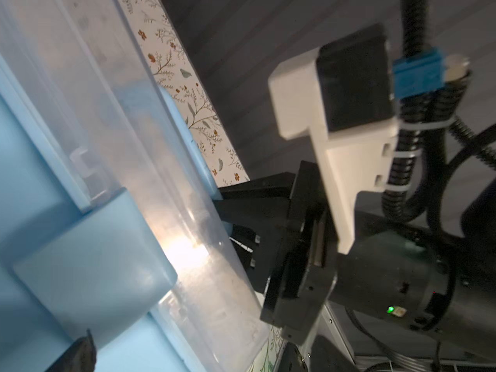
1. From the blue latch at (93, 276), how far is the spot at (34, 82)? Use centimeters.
7.0 cm
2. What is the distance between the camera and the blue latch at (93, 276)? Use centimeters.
9.0 cm
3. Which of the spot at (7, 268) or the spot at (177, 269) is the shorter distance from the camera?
the spot at (7, 268)
